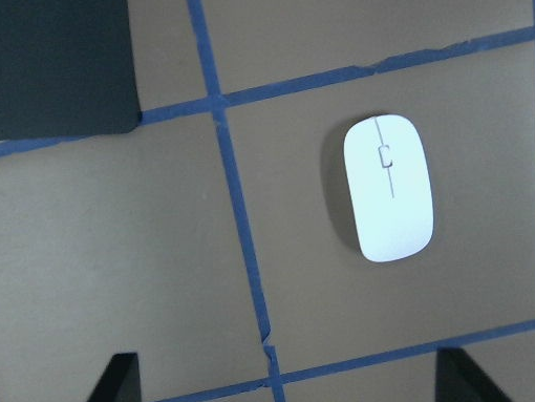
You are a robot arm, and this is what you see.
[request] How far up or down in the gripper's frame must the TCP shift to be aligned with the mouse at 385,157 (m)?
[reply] 0.060 meters up.
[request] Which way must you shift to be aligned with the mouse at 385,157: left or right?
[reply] Right.
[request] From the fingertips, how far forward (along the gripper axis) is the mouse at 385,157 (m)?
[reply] 0.194 meters.
